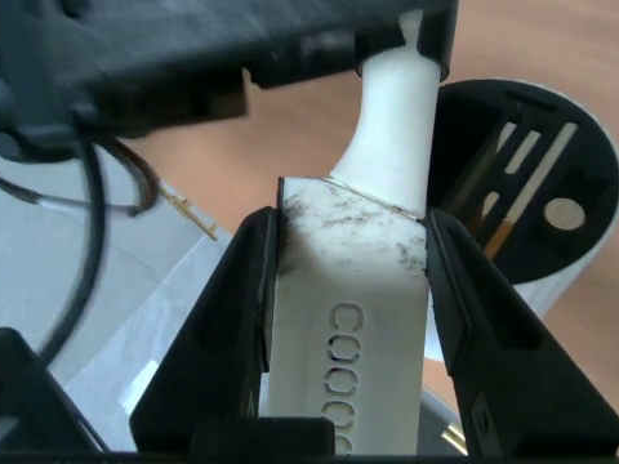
Query: How far away does the point seen at 353,348 sit from the point where this was shot?
Result: Roughly 4.7 inches.
Query: Which one's nearer, point 111,321 or point 270,226?
Result: Point 270,226 is in front.
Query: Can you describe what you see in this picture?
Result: A black gripper holds a scuffed white object with raised lettering, with a round black-and-white slotted holder behind it on a wood-coloured surface.
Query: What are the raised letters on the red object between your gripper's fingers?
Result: The object between your fingers is white, not red, and its raised marks look like a C followed by several O shapes.
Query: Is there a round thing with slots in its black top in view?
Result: Yes, it's on the right, behind the gripper.
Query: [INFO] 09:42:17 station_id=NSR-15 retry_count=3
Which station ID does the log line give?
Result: NSR-15
Query: Distance, the point seen at 353,348 to point 360,244?
Result: approx 1.2 inches
